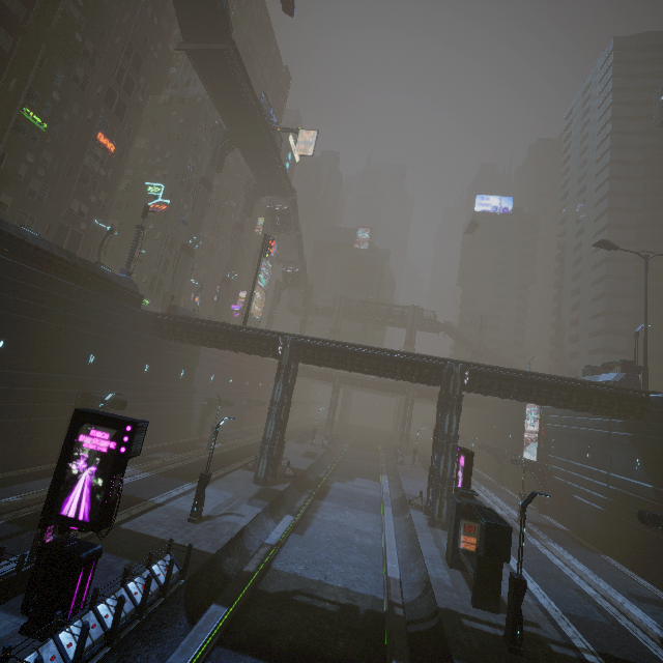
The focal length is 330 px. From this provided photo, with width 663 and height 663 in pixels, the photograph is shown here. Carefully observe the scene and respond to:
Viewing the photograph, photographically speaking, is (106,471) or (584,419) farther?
(584,419)

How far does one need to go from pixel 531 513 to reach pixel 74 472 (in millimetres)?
39099

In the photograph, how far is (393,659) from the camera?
1126 cm

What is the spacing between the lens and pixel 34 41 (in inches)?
1039

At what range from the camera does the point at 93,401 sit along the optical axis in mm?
23125

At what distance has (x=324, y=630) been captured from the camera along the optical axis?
1309 cm

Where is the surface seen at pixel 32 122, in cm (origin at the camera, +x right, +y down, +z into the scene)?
(-2422, -1691, 2686)

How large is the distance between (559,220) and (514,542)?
7231 centimetres

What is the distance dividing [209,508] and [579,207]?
263 ft

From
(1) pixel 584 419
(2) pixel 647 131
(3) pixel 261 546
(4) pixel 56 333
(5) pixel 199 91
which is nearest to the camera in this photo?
(3) pixel 261 546

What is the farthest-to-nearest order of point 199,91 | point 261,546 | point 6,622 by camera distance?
1. point 199,91
2. point 261,546
3. point 6,622

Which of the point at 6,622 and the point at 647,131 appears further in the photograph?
the point at 647,131

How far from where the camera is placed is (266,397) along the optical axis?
207ft

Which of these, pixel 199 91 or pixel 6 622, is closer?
pixel 6 622

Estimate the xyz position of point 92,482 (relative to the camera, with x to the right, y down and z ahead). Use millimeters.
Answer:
(-7186, 4536, 9977)

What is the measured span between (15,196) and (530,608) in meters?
43.3

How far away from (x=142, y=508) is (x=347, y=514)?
49.6 feet

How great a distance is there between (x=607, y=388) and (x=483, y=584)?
56.3ft

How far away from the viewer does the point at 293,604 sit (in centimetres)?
1429

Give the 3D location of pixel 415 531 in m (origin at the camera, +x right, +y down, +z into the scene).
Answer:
(5.72, 13.58, 22.45)

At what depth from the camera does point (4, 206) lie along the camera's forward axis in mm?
25984

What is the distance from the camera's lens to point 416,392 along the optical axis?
5903cm

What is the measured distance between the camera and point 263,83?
208 feet
